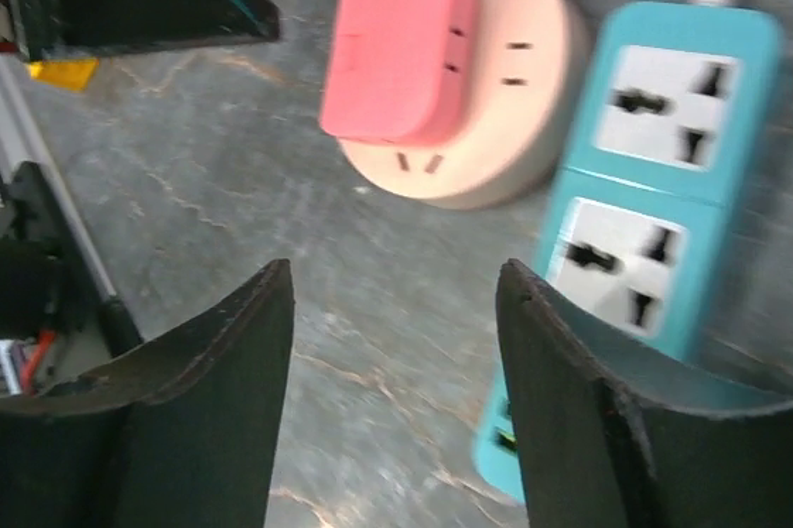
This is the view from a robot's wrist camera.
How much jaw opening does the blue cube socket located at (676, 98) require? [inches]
about 2.0 in
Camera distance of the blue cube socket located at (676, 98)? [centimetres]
about 17.7 cm
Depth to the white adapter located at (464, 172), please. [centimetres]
about 21.3 cm
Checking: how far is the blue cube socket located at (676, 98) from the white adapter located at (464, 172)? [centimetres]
about 7.1 cm
